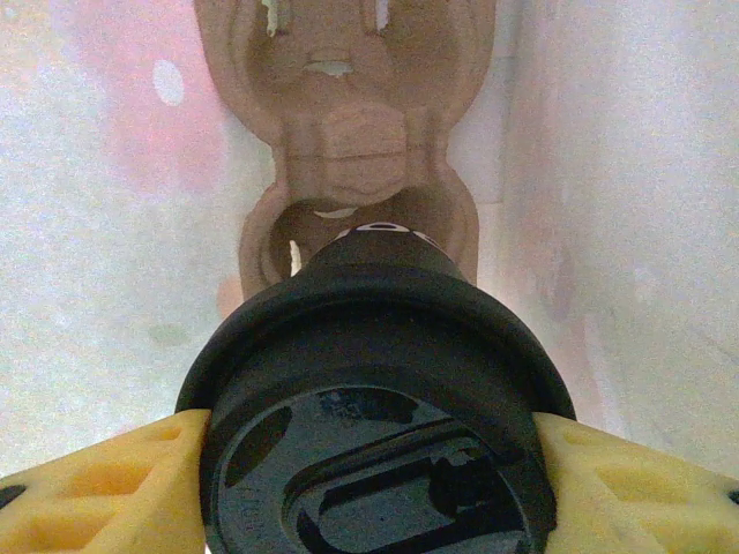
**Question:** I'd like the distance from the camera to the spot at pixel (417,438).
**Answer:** 7.6 centimetres

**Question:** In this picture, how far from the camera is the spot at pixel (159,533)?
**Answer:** 7.1 centimetres

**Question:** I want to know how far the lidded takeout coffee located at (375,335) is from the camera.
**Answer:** 7.9 centimetres

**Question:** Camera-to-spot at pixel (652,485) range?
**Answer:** 7.1 centimetres

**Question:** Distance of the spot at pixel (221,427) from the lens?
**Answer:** 7.7 centimetres

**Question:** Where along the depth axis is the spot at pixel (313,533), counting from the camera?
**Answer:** 8.5 centimetres

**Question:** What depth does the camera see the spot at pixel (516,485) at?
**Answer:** 7.6 centimetres

